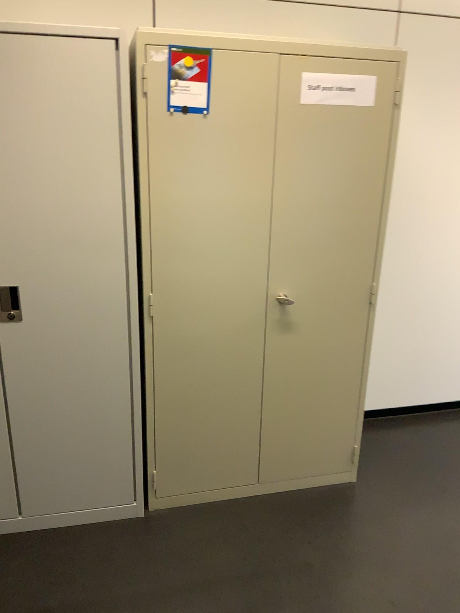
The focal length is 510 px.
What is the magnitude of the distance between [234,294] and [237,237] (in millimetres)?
231

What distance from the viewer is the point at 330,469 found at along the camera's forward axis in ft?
7.89

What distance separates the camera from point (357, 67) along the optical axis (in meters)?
1.85

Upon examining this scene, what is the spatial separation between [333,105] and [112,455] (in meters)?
1.62

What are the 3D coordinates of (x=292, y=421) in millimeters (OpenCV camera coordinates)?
(282, 543, 2277)

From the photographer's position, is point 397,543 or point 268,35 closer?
point 268,35

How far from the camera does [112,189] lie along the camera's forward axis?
177 cm

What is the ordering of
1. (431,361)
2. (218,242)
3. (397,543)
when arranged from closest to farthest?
(218,242)
(397,543)
(431,361)

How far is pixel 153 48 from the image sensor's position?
5.50 ft

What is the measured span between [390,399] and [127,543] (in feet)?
5.64

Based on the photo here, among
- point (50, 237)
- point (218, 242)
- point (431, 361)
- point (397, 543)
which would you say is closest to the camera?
point (50, 237)

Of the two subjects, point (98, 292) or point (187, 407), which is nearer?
point (98, 292)

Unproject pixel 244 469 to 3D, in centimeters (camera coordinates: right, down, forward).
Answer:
(7, 76, 230)

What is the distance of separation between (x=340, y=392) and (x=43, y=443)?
4.16 ft

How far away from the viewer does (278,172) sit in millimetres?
1913

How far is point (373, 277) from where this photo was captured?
6.96 ft

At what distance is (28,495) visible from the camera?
2072 mm

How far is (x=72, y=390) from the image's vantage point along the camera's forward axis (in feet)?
6.44

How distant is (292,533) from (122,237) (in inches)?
54.8

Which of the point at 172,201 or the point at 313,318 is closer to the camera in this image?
the point at 172,201

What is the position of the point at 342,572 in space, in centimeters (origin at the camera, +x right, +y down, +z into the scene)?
(43, 104, 194)

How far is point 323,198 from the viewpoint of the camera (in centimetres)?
199

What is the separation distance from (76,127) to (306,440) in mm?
1618
